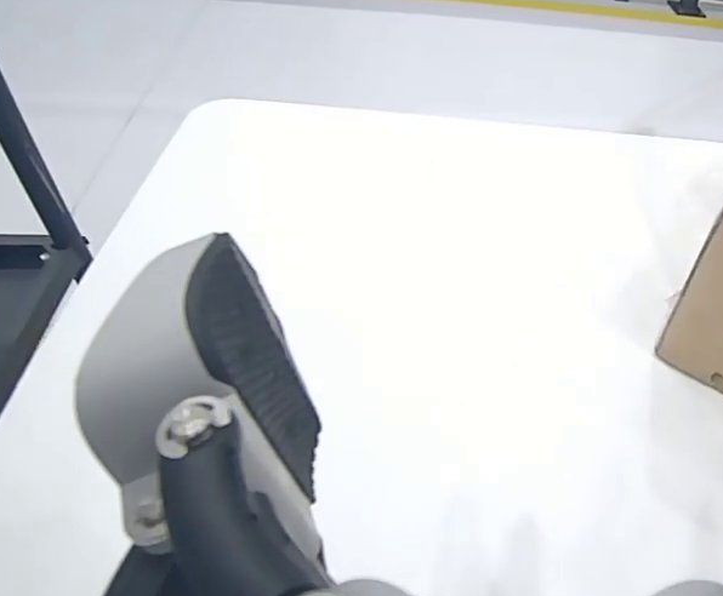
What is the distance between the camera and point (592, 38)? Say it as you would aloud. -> One hundred ninety-two centimetres.
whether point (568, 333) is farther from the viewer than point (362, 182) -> No.
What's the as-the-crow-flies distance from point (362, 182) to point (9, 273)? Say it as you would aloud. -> Forty-three centimetres.
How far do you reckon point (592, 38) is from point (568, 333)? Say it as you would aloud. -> One hundred ninety-nine centimetres.
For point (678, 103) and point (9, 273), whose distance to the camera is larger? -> Point (678, 103).
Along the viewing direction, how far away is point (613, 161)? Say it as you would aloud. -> Forty-four centimetres.
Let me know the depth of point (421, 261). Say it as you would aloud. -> Thirty-eight centimetres.
